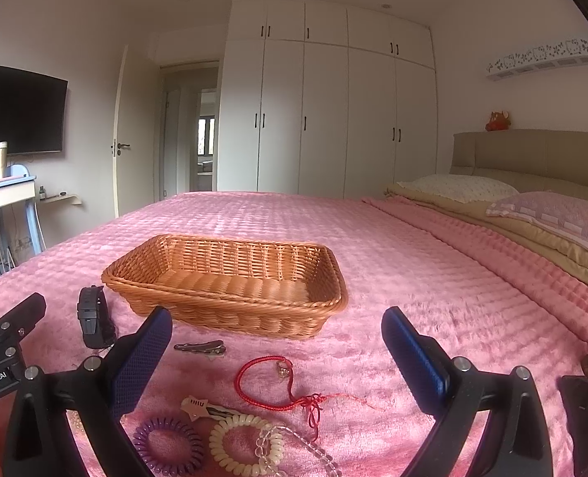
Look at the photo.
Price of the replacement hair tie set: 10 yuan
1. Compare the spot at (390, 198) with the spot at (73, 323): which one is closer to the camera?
spot at (73, 323)
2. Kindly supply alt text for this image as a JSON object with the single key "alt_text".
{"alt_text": "An empty basket and assorted small accessories on a pink bedspread in a bedroom, with gripper jaws in the foreground."}
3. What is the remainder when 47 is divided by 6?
The remainder is 5.
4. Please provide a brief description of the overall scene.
The photo shows a bedroom with a large bed covered in a pink spread, on which an empty basket and several small accessories, including coiled hair ties, hair clips, a red cord bracelet and a black watch, have been placed. White wardrobes and an open door stand in the background, and a dark television is on the wall to the left. Black gripper jaws with blue pads are visible in the foreground.
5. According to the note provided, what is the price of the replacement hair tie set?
10 yuan
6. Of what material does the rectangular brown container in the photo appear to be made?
It appears to be made of woven wicker.
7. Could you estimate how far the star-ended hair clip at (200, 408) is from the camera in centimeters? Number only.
15.8
